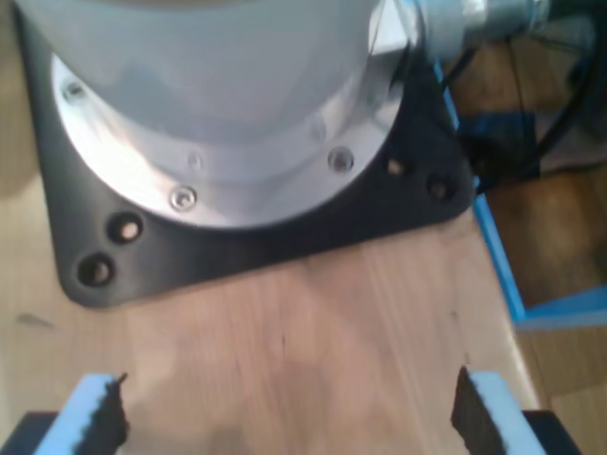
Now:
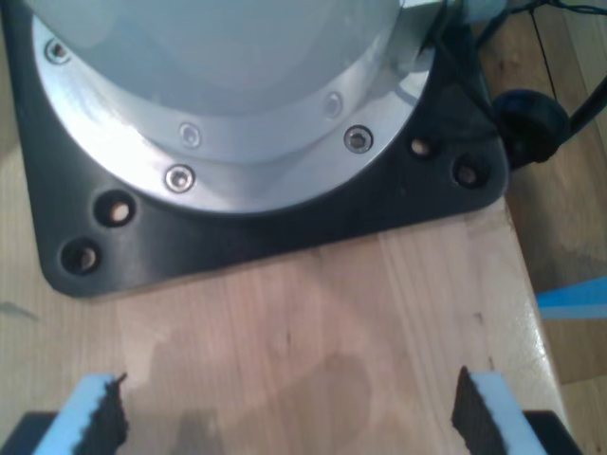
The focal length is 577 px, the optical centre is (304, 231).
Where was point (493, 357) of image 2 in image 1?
[468, 353]
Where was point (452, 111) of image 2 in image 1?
[424, 133]
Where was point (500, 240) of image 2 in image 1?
[470, 247]
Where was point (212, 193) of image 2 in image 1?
[213, 211]
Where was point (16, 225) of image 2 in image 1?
[35, 244]
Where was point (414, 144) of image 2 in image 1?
[391, 164]
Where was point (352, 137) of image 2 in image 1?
[335, 160]
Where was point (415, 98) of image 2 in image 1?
[389, 125]
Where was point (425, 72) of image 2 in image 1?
[396, 104]
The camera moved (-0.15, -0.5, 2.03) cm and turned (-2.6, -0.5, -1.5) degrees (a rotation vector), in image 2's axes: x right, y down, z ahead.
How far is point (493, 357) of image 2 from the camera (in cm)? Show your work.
Match in image 1: (468, 353)
Lens distortion: small
Without the rotation = (468, 353) rotated by (2.6, 0.5, 1.5) degrees = (469, 330)
Shift in y = 330 − 357 = -27 px
Pixels from centre = 330 − 231 = 99 px
Depth = (focal length × move down − pixels from centre × move ahead) / shift = (577 × (-0.5) − 99 × 2.03) / (-27) = (-288.5 − 200.97) / (-27) = -489.47 / (-27) = 18.1 cm
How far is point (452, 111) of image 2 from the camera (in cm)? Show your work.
Match in image 1: (424, 133)
Lens distortion: small
Without the rotation = (424, 133) rotated by (2.6, 0.5, 1.5) degrees = (433, 109)
Shift in x = 433 − 452 = -19 px
Pixels from centre = 433 − 304 = 129 px
Depth = (focal length × move right − pixels from centre × move ahead) / shift = (577 × (-0.15) − 129 × 2.03) / (-19) = (-86.55 − 261.87) / (-19) = -348.42 / (-19) = 18.3 cm
